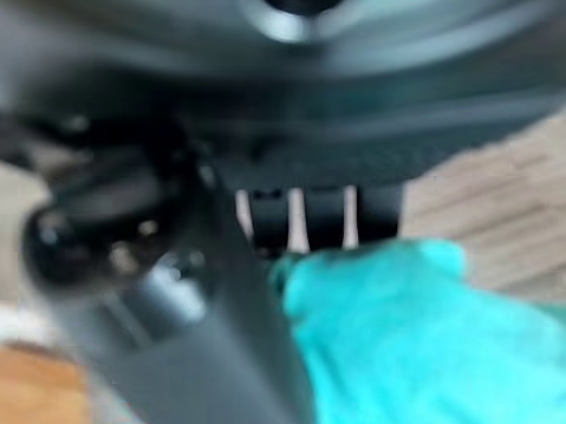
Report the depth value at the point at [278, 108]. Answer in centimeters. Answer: 5.7 centimeters
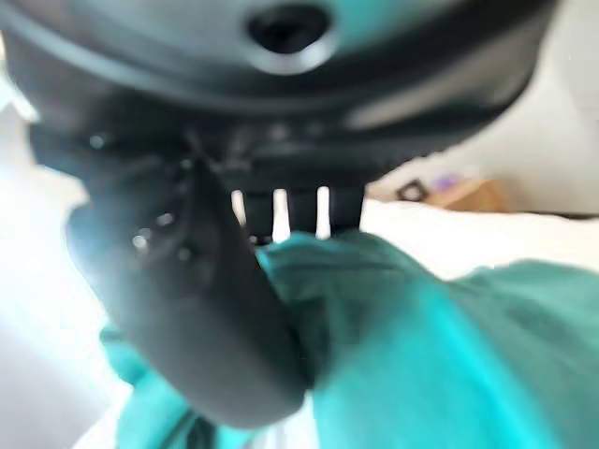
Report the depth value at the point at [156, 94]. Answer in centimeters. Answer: 4.7 centimeters
